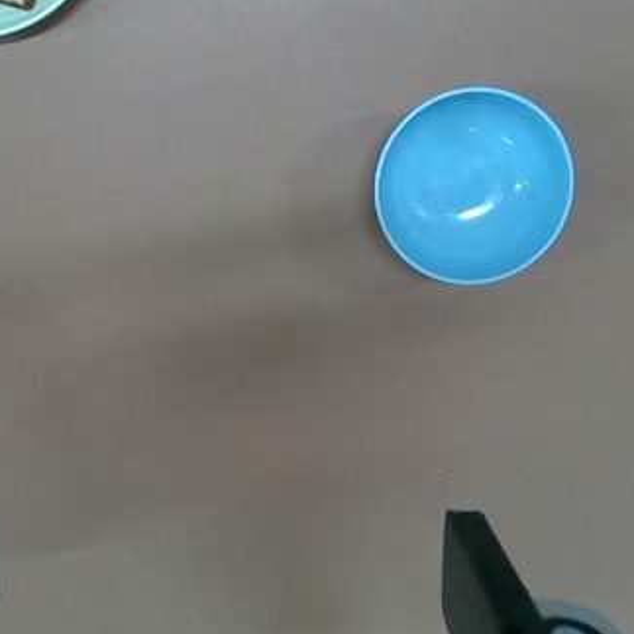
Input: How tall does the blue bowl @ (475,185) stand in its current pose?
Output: Approximately 1.7 in
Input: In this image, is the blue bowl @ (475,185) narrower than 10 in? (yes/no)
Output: Yes
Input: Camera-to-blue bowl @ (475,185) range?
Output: Approximately 21.7 in
